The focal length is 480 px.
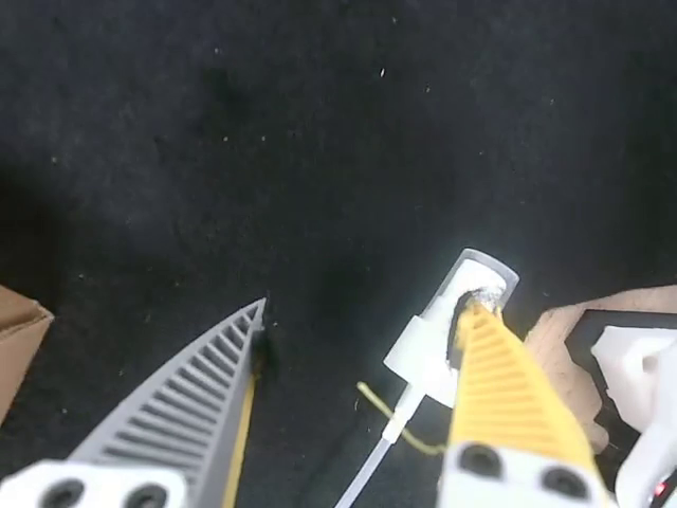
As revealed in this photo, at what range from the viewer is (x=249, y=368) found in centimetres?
10.9

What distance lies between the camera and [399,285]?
152mm

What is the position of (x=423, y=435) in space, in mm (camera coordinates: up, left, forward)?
(-60, -31, 155)

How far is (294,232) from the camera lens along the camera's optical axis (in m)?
0.150

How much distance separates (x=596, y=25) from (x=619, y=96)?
0.078 feet

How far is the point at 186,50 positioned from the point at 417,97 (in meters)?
0.072

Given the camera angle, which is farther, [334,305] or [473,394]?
[334,305]

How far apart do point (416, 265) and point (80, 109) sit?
0.113 metres

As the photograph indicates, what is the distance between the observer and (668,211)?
0.508 ft

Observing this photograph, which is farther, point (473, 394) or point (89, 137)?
point (89, 137)

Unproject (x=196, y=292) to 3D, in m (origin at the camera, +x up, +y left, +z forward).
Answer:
(-0.014, 0.040, 0.149)

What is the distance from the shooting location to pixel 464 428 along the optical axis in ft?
0.285

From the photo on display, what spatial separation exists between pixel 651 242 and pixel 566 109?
2.00 inches

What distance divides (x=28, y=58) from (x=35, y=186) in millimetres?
39

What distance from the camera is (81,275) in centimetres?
14.8

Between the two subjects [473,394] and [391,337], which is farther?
[391,337]

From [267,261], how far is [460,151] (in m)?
0.070

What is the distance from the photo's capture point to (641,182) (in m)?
0.154

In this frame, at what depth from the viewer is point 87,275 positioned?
148 millimetres

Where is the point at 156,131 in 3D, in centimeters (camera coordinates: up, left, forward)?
(3.6, 5.2, 14.7)

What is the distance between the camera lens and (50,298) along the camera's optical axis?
0.483 ft
